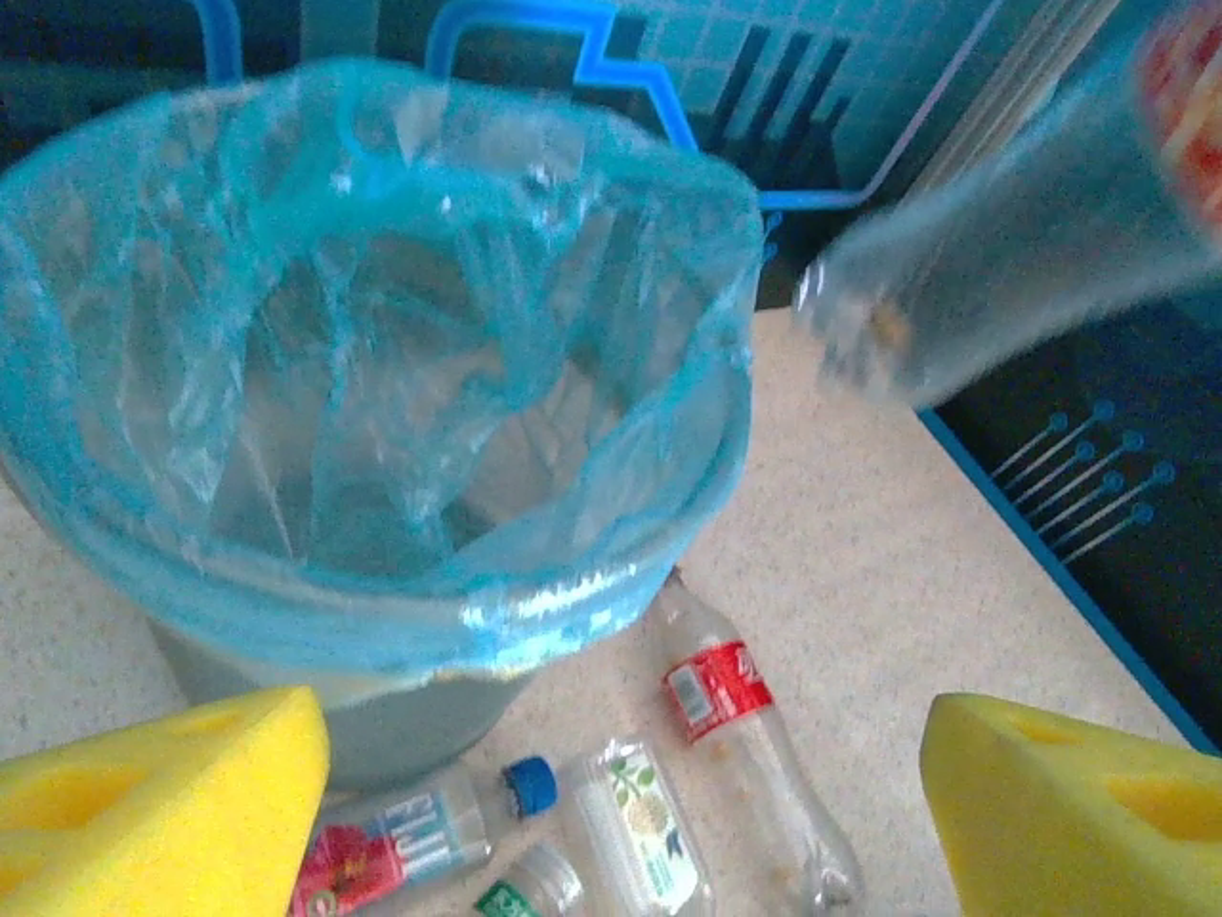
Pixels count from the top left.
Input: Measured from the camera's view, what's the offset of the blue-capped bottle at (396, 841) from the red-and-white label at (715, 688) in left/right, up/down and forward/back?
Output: Left by 170mm, then down by 44mm, then back by 101mm
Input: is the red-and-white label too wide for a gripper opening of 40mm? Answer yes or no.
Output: Yes
